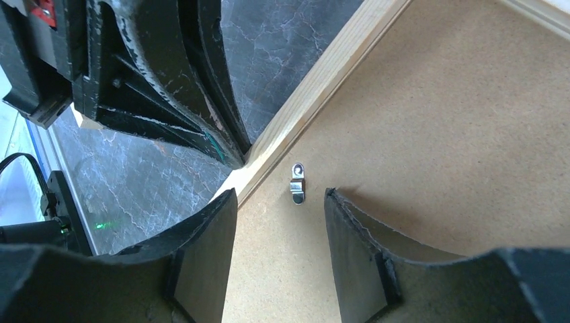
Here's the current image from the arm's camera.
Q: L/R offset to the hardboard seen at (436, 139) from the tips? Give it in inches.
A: It's 2.7 inches right.
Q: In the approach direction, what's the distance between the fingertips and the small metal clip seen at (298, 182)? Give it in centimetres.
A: The small metal clip seen at (298, 182) is 1.3 centimetres ahead.
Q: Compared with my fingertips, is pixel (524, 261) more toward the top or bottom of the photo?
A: Pixel (524, 261) is nearer the bottom of the photo than the fingertips.
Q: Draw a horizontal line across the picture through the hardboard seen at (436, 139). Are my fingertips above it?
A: No.
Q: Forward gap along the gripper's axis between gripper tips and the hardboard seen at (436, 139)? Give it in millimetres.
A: 7 millimetres from the fingertips.
